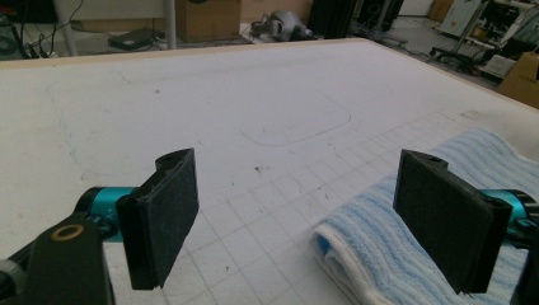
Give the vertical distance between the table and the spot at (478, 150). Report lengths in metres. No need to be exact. 0.02
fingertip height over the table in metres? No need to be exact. 0.08
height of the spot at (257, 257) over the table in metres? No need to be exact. 0.00
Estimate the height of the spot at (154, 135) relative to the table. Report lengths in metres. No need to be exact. 0.00
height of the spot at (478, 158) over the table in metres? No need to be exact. 0.02
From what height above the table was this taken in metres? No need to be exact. 0.15
